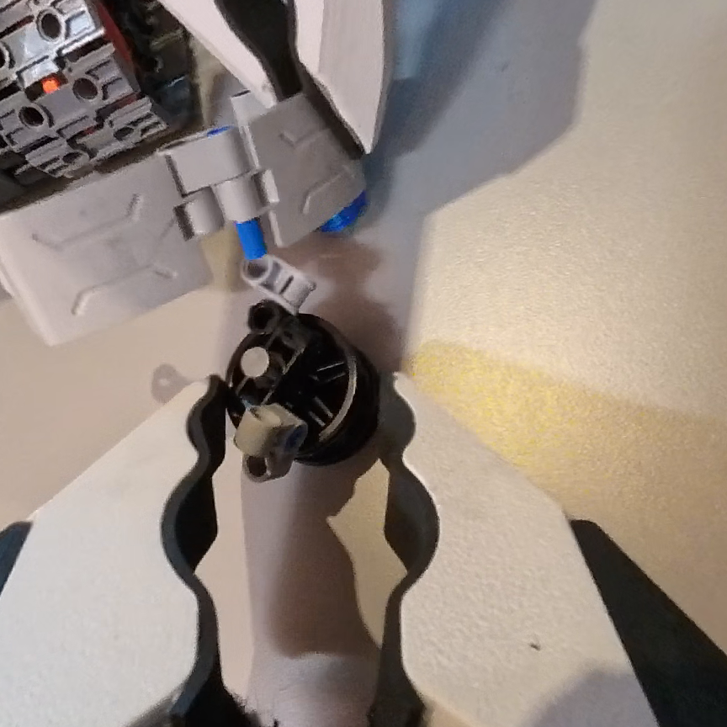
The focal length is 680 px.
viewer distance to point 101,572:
79 millimetres
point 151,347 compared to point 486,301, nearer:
Point 486,301
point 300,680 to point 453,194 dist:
116 millimetres
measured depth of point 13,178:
187 millimetres
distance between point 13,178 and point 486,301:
133 millimetres
